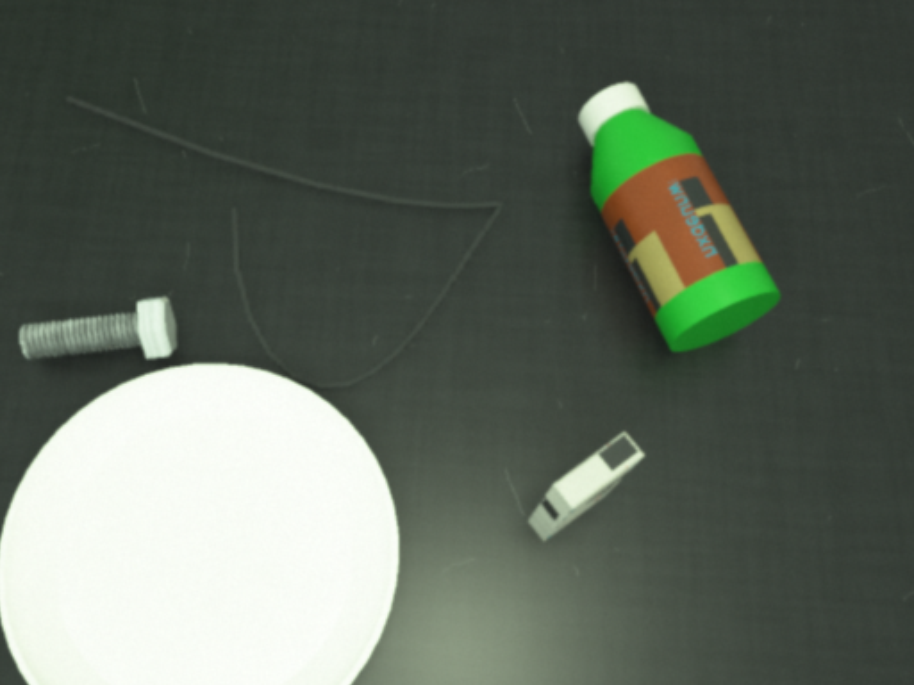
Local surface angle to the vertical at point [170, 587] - 90 deg
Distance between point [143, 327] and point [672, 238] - 23.0 centimetres
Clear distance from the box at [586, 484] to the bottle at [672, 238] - 6.4 centimetres
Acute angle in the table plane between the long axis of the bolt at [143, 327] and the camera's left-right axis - 8 deg
